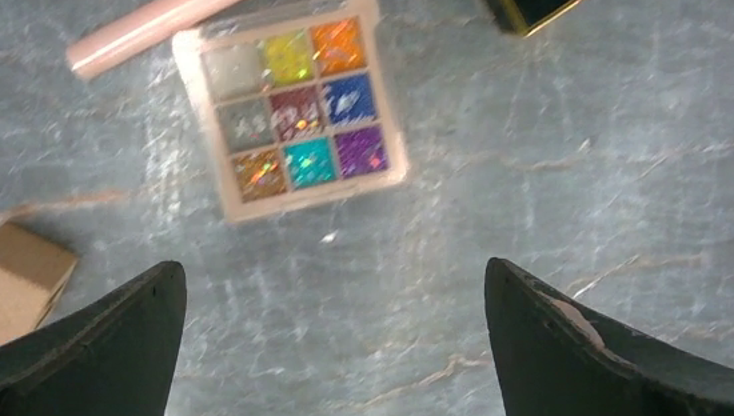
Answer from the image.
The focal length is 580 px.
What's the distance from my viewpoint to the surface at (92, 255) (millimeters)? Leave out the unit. 219
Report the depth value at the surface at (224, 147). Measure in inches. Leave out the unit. 8.1
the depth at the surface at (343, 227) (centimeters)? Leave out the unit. 22.8
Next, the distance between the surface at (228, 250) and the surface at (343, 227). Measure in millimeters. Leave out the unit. 46
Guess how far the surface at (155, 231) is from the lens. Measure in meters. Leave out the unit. 0.219
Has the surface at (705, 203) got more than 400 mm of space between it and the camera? No.
